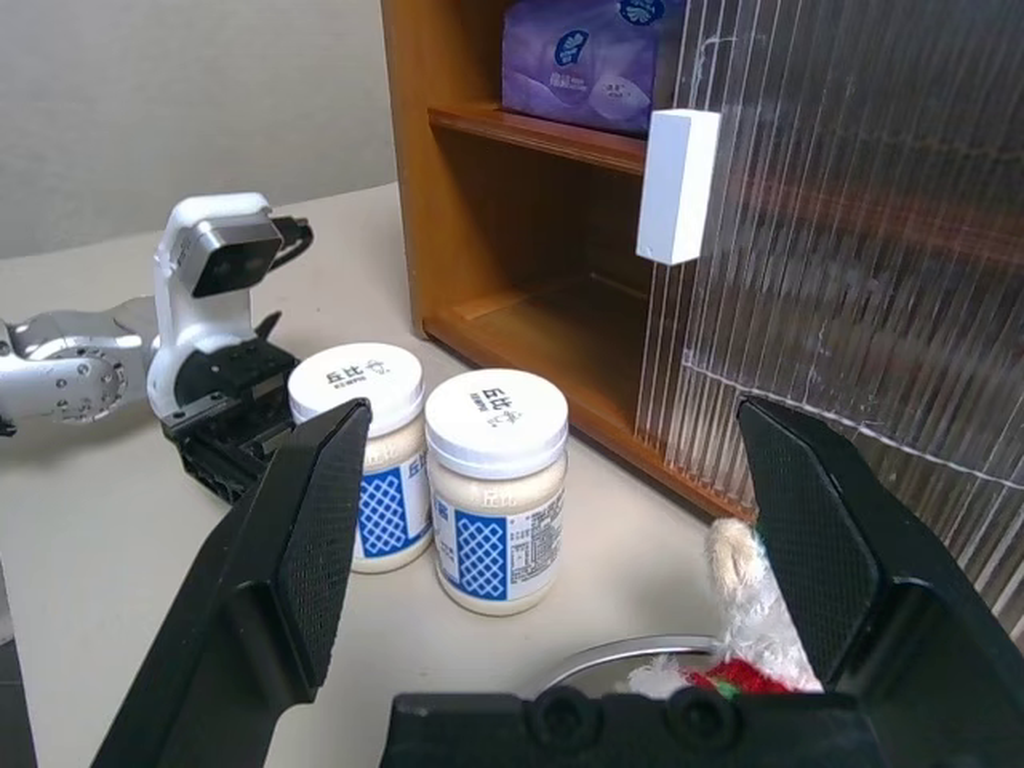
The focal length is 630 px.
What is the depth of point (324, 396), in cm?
24.4
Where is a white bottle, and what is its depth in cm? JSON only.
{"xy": [496, 423], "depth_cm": 23.0}
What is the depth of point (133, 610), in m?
0.263
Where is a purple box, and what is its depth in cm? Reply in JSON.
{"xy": [584, 63], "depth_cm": 31.2}
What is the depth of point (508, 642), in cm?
25.1
